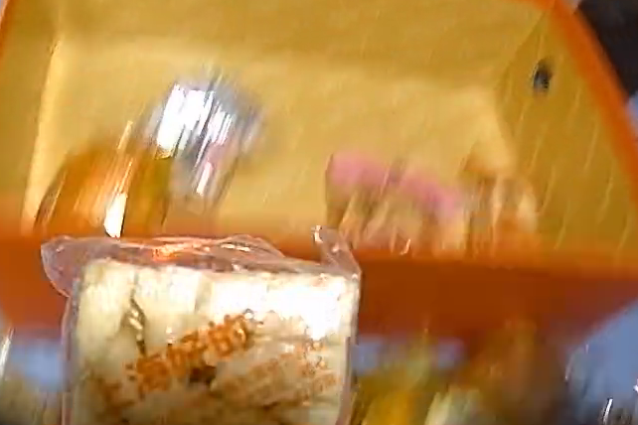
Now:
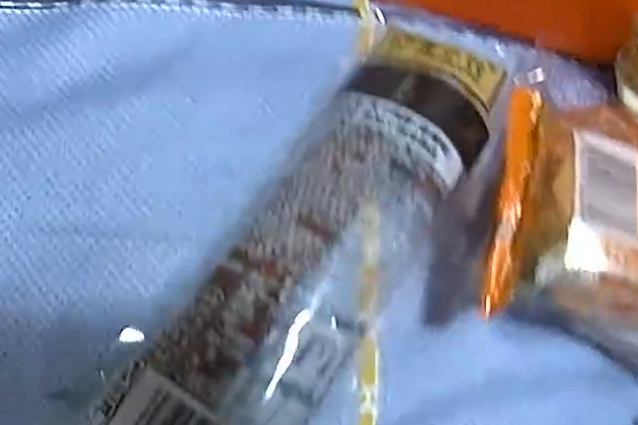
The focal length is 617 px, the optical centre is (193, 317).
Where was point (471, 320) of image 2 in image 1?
out of view
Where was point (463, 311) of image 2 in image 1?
out of view
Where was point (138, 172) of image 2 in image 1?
out of view
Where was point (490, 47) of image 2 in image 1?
hidden
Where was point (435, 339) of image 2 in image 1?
out of view
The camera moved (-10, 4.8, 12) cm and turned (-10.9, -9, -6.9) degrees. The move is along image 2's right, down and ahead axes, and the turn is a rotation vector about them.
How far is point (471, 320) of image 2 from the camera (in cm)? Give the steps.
Match in image 1: out of view, so can't triangulate
Depth by eye: about 16.4 cm
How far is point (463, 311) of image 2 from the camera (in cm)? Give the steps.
Match in image 1: out of view, so can't triangulate
Depth by eye: about 16.4 cm
